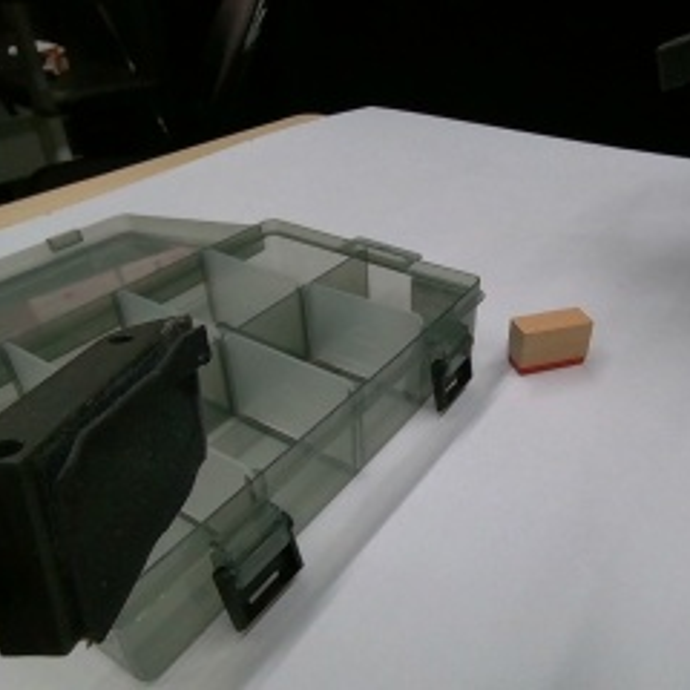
1. Can the hand, opened 2 in, get around the small wooden block at (553, 334)?
yep
2. What does the small wooden block at (553, 334) measure lengthwise, in inches?
1.5 in
